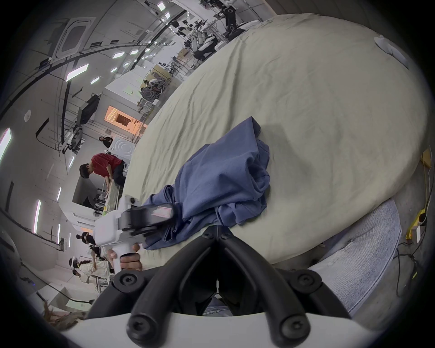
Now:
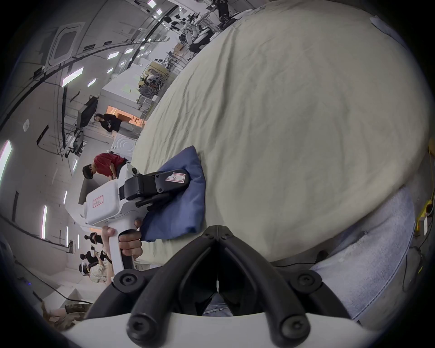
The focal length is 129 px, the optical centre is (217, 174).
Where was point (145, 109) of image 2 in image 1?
[145, 113]
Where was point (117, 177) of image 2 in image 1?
[113, 178]
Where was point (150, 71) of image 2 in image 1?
[153, 74]
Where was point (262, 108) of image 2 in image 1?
[265, 129]
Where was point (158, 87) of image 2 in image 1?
[160, 91]
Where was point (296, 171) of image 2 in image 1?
[291, 188]
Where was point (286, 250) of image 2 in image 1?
[281, 253]
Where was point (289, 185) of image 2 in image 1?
[285, 199]
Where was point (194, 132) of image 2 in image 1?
[199, 143]
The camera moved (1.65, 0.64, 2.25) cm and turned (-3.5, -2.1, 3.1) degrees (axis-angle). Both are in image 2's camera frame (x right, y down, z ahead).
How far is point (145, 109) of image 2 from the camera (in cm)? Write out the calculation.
Same point in image 1: (145, 113)
Lens distortion: too large to triangulate
Estimated depth: about 547.8 cm
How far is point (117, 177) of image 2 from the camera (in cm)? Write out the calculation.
Same point in image 1: (113, 178)
Lens distortion: too large to triangulate
Estimated depth: about 165.4 cm
